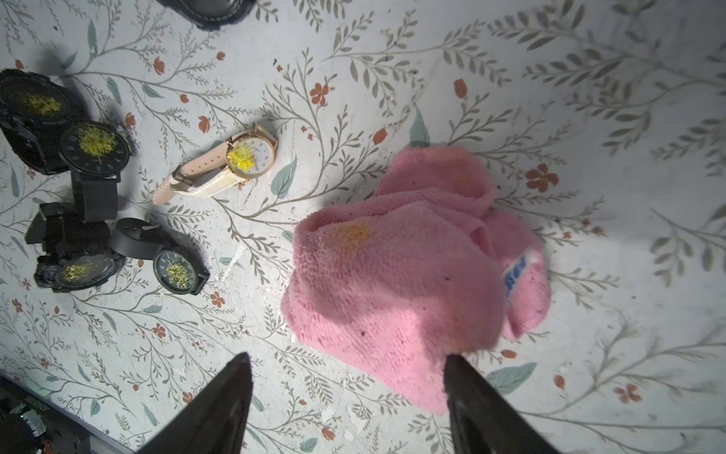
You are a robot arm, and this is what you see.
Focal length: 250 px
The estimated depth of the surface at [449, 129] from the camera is 149 mm.
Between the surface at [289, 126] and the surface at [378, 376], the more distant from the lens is the surface at [289, 126].
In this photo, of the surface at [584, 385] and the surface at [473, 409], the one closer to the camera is the surface at [473, 409].
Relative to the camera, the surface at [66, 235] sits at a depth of 211 mm.
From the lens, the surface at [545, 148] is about 137 mm away.
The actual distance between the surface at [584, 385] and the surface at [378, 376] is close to 134 mm.
